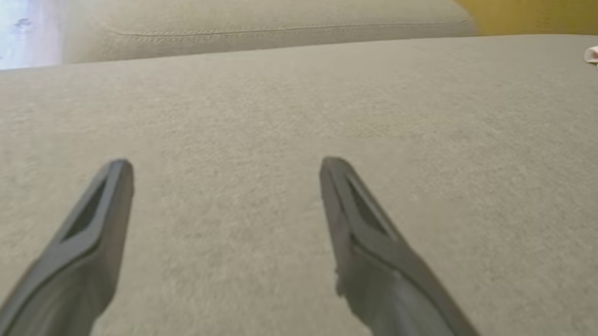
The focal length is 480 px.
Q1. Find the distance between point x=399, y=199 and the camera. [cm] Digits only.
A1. 22.1

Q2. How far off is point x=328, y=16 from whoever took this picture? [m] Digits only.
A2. 0.580

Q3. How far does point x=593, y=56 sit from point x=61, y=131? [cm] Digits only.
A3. 43.9

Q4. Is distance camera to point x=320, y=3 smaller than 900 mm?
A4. Yes.

